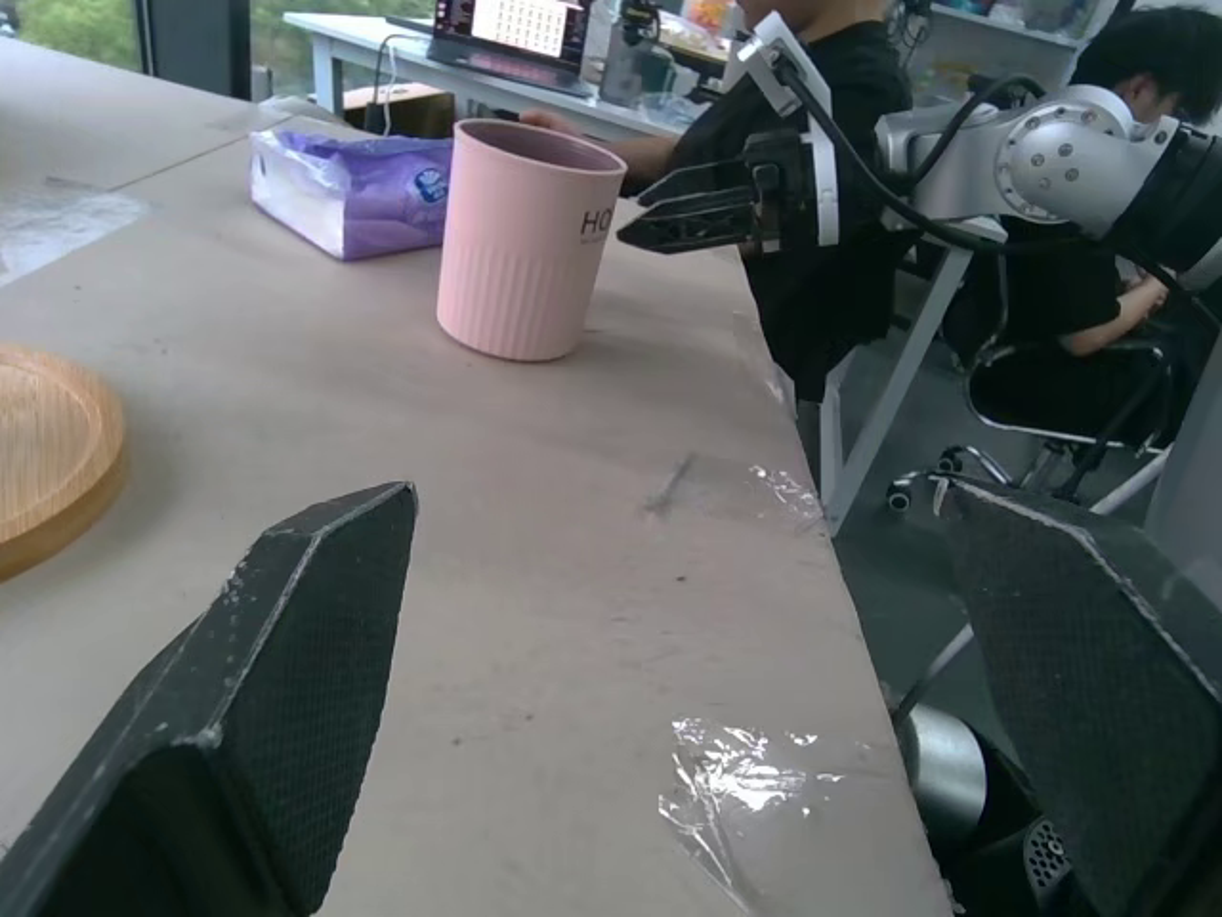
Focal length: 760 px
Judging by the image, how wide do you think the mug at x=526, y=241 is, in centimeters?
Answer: 7.1 cm.
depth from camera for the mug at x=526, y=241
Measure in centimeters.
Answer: 32.9 cm.
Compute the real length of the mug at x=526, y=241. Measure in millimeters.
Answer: 116 mm.
